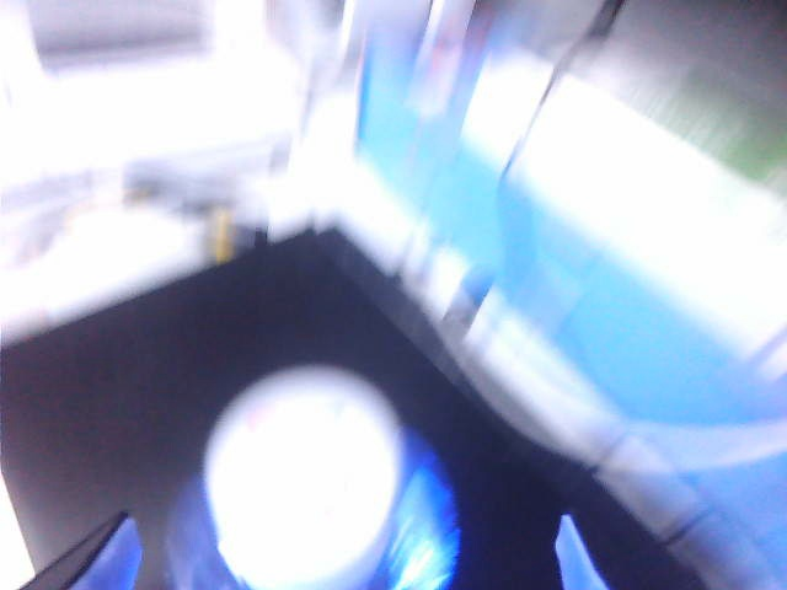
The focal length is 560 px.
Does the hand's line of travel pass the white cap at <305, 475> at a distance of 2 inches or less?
no
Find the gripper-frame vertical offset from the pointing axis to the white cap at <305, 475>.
14.6 centimeters down
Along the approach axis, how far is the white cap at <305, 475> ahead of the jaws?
~13.1 centimeters
